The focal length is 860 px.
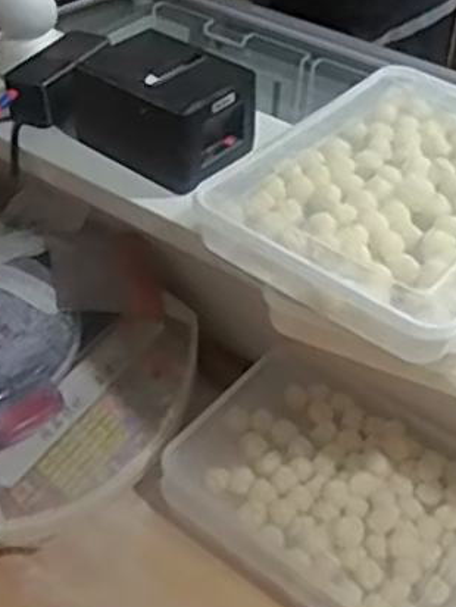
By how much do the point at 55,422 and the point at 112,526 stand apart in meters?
0.114

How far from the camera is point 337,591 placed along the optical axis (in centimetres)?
75.3

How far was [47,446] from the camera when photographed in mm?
815

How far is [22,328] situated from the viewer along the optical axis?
82.3cm

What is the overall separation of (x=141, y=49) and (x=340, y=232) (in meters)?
0.331

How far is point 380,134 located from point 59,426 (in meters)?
0.405

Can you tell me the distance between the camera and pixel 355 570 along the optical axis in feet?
2.509

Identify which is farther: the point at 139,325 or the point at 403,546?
the point at 139,325

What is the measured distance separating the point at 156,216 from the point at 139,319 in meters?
0.137

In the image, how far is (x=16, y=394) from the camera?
30.66 inches

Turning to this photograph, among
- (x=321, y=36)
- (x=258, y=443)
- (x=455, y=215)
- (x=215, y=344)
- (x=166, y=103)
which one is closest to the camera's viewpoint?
(x=455, y=215)

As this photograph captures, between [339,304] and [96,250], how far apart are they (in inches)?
17.27

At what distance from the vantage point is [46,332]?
0.825 meters

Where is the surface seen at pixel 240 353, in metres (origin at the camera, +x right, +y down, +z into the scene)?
(0.015, 0.057, 1.006)

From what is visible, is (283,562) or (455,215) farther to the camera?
(283,562)

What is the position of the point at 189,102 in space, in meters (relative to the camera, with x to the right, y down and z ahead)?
(-0.036, -0.183, 0.771)

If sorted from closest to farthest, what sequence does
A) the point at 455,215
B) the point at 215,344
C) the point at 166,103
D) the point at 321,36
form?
the point at 455,215 → the point at 166,103 → the point at 215,344 → the point at 321,36

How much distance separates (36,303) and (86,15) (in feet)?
3.030

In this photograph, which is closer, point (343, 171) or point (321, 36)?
point (343, 171)

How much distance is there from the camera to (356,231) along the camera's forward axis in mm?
622

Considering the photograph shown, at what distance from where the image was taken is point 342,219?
633mm

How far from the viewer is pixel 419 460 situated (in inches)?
33.38

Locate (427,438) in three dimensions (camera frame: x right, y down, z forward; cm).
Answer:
(20.1, 13.5, 87.4)
